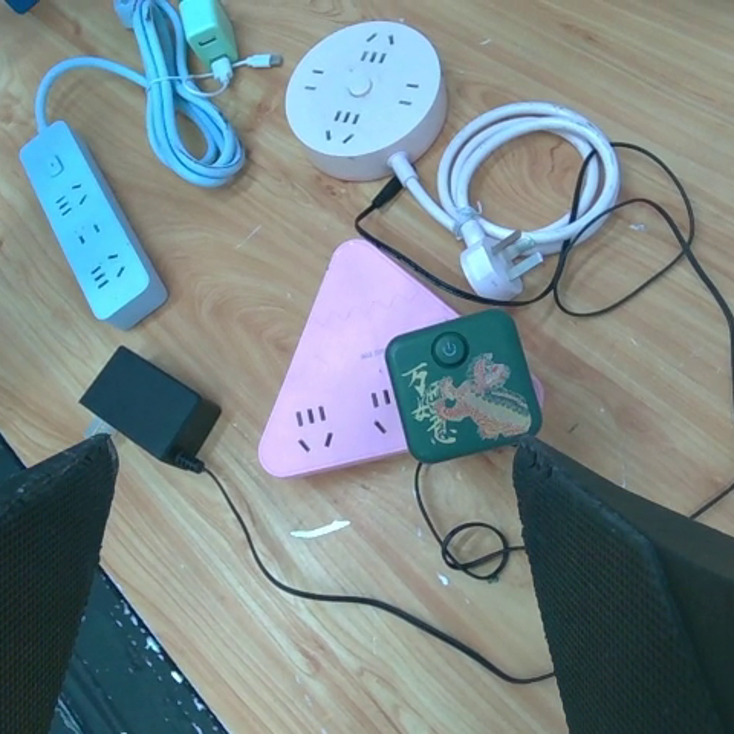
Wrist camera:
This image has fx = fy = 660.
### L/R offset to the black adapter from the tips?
It's 11 cm left.

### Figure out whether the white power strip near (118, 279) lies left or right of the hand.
Confirmed: left.

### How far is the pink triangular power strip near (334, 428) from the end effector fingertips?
Something like 20 cm.

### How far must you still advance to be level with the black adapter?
Roughly 15 cm.

